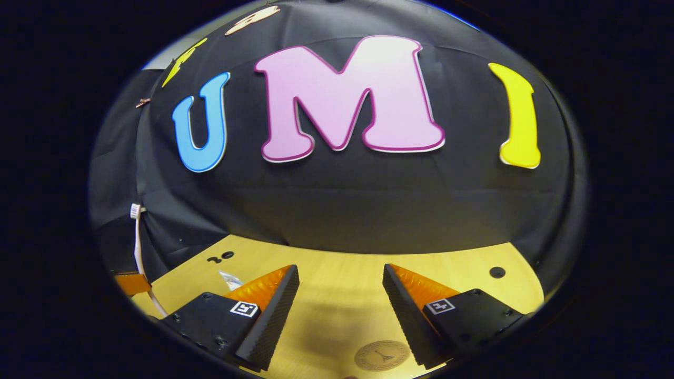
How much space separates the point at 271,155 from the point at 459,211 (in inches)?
17.60

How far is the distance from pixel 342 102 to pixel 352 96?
0.076 feet

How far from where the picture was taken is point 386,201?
34.8 cm

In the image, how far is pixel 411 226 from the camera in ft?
1.214

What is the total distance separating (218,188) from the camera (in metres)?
0.438

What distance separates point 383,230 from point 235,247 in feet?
1.675

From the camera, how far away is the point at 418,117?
0.245 metres

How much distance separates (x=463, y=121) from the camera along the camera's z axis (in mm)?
228

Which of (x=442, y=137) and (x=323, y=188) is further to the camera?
(x=323, y=188)

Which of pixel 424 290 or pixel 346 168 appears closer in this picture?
pixel 424 290

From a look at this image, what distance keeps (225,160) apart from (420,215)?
51.0 centimetres

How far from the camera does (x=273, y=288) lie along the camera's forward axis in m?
0.098

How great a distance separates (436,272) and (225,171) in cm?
64.3

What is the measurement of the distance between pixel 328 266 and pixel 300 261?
0.279 feet

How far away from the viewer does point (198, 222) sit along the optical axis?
54.9 centimetres

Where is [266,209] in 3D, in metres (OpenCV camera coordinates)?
(-0.197, 0.048, 0.441)

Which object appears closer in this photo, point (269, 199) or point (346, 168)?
point (346, 168)

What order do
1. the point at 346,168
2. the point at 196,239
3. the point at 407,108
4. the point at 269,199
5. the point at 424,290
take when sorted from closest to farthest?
1. the point at 424,290
2. the point at 407,108
3. the point at 346,168
4. the point at 269,199
5. the point at 196,239

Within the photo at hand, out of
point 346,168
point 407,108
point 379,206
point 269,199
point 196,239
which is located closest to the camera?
point 407,108

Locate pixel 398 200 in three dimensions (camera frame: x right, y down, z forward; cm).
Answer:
(12.8, 1.5, 34.1)

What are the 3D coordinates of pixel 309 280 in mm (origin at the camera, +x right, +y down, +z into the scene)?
(-71, 251, 384)

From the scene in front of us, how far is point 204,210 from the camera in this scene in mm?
521

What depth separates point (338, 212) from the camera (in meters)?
0.393
